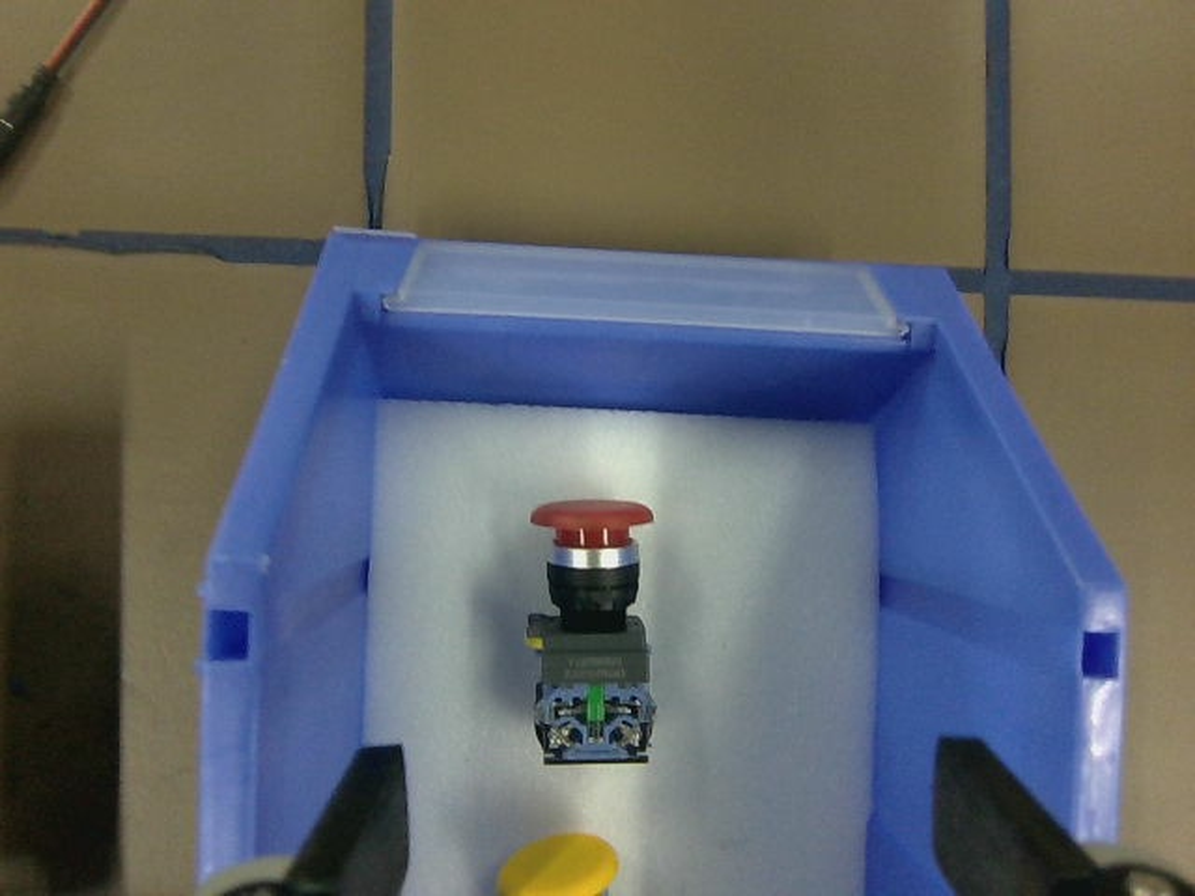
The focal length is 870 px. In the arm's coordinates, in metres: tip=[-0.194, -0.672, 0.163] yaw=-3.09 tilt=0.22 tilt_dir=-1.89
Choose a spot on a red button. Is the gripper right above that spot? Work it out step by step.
Red button: at (587, 523)
Where the gripper would land: (616, 672)
Error right in the image ~ -0.008 m
Error up in the image ~ 0.044 m
Image right, in the arm's axes = (cos(yaw), sin(yaw)) = (cos(-3.09), sin(-3.09)) = (-0.999, -0.052)
Image up, in the arm's axes = (-sin(yaw), cos(yaw)) = (0.052, -0.999)
Move = error right * image right + error up * image up = -0.008 * (-0.999, -0.052) + 0.044 * (0.052, -0.999) = (0.010, -0.044) m
New position = tip + move = (-0.194, -0.672) + (0.010, -0.044) = (-0.184, -0.716) m
Distance to move = sqrt(0.010**2 + (-0.044)**2) = 0.045 m
Lined up (within 0.02 m)? 0.045 >= 0.02, so no
